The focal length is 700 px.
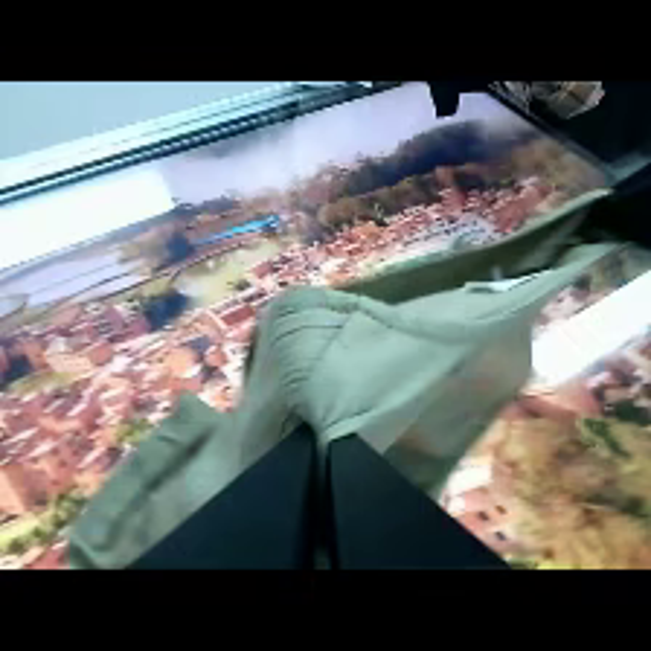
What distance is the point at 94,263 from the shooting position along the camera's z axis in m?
0.84

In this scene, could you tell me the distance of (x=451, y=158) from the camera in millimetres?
1040

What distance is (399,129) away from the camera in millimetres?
1087

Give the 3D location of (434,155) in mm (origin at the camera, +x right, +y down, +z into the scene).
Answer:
(196, -272, 1044)

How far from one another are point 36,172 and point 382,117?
52.7cm

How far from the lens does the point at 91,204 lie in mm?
931

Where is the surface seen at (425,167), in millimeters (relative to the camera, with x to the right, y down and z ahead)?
(178, -249, 1020)

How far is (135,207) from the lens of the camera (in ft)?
3.06

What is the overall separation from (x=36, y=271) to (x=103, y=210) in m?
0.14

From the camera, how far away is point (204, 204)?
929 millimetres

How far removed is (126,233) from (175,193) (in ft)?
0.34

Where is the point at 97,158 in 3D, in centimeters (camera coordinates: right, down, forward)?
(-29.3, -25.5, 99.3)

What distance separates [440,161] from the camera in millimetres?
1034

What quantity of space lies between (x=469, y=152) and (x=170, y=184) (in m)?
0.45

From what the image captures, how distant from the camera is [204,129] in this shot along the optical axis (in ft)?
3.45

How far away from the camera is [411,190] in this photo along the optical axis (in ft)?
3.21

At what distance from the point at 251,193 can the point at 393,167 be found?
0.714 ft

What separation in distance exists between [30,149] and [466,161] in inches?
25.17
